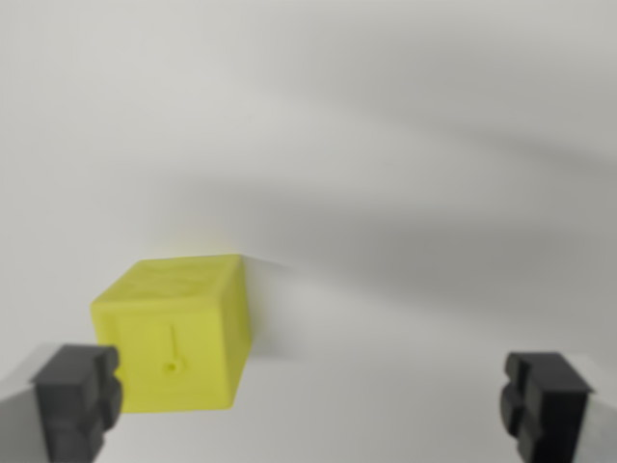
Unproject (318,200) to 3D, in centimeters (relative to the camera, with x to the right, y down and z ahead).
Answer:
(0.1, -1.6, 23.9)

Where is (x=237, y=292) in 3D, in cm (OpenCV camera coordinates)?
(-3.7, 2.8, 23.2)

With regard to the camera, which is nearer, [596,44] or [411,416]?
[596,44]

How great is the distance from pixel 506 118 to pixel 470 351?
0.120 metres

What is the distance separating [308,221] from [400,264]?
0.052m

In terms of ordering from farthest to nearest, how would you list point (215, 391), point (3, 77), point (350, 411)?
point (350, 411) → point (3, 77) → point (215, 391)

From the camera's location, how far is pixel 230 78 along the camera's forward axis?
225 mm

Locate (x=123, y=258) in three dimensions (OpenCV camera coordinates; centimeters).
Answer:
(-9.8, 1.3, 25.0)

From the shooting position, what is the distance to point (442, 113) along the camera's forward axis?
22.8 centimetres

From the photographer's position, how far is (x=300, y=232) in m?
0.244

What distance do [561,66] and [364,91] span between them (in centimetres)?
8.9

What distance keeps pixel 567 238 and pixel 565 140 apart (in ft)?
0.159

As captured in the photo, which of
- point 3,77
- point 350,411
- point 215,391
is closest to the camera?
point 215,391

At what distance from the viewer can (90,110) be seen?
0.756 ft

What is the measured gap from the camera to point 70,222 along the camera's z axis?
24.5cm

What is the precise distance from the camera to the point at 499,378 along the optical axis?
0.263m

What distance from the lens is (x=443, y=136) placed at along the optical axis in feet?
0.755

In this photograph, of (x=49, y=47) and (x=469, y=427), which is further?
(x=469, y=427)

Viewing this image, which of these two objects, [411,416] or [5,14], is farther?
[411,416]

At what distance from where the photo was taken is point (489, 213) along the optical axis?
0.240 m

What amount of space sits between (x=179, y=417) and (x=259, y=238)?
0.114 m

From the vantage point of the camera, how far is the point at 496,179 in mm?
235

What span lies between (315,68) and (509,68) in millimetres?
88
